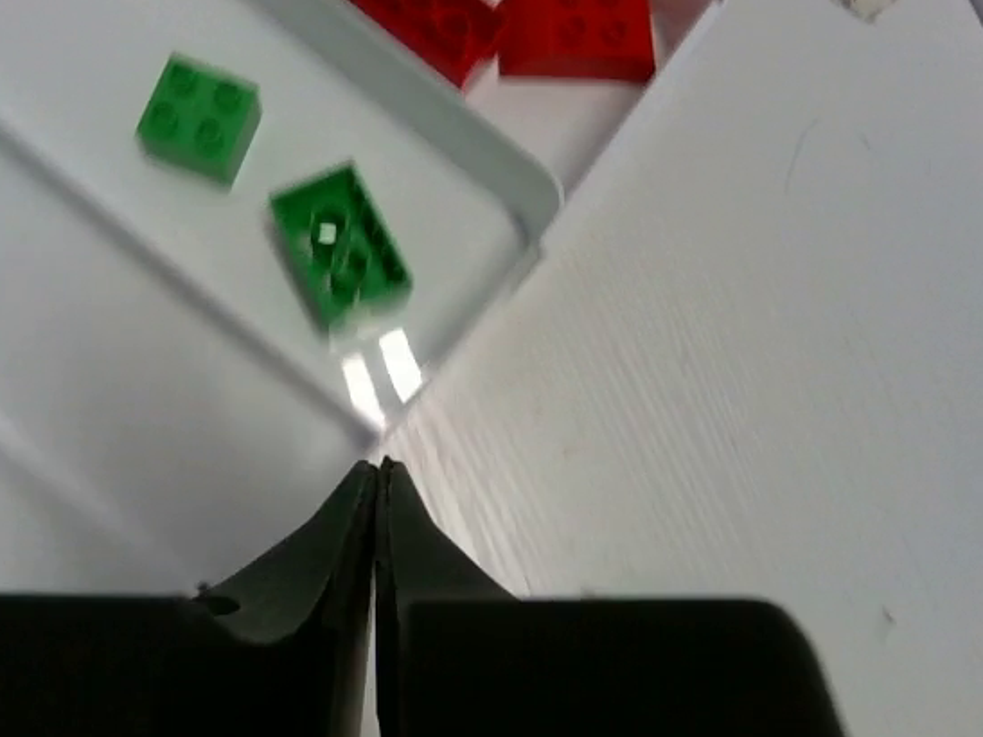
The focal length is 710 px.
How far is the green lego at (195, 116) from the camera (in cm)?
23.9
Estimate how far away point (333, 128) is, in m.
0.27
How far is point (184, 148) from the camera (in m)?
0.24
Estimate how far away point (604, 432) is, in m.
0.27
